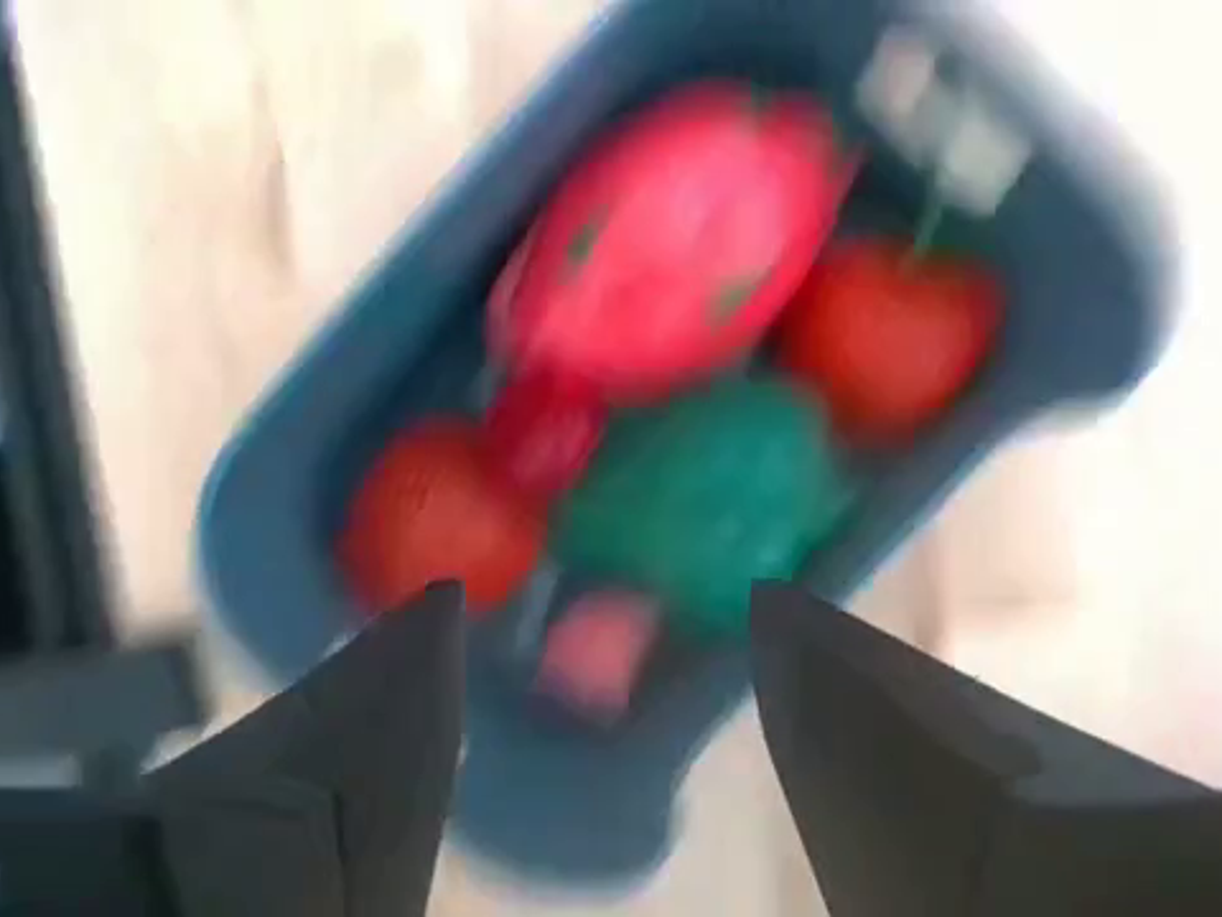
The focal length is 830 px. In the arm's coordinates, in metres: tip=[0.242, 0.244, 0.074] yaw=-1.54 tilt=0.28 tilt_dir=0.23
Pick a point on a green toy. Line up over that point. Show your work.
Green toy: at (703, 508)
Where the gripper would land: (610, 528)
Gap right in the picture ~ 0.018 m
Gap up in the picture ~ 0.004 m
Picture right, in the arm's axes = (cos(yaw), sin(yaw)) = (cos(-1.54), sin(-1.54)) = (0.031, -1.000)
Picture up, in the arm's axes = (-sin(yaw), cos(yaw)) = (1.000, 0.031)
Move = gap right * picture right + gap up * picture up = 0.018 * (0.031, -1.000) + 0.004 * (1.000, 0.031) = (0.005, -0.018) m
Goal = tip + move = (0.242, 0.244) + (0.005, -0.018) = (0.247, 0.226) m
Distance to move = sqrt(0.005**2 + (-0.018)**2) = 0.019 m
Already lined up (within 0.02 m)? 0.019 < 0.02, so yes
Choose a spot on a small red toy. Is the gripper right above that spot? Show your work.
Small red toy: at (663, 258)
Where the gripper would land: (610, 528)
Gap right in the picture ~ 0.009 m
Gap up in the picture ~ 0.052 m
Picture right, in the arm's axes = (cos(yaw), sin(yaw)) = (cos(-1.54), sin(-1.54)) = (0.031, -1.000)
Picture up, in the arm's axes = (-sin(yaw), cos(yaw)) = (1.000, 0.031)
Move = gap right * picture right + gap up * picture up = 0.009 * (0.031, -1.000) + 0.052 * (1.000, 0.031) = (0.052, -0.007) m
Goal = tip + move = (0.242, 0.244) + (0.052, -0.007) = (0.294, 0.237) m
Distance to move = sqrt(0.052**2 + (-0.007)**2) = 0.052 m
Lined up (within 0.02 m)? 0.052 >= 0.02, so no
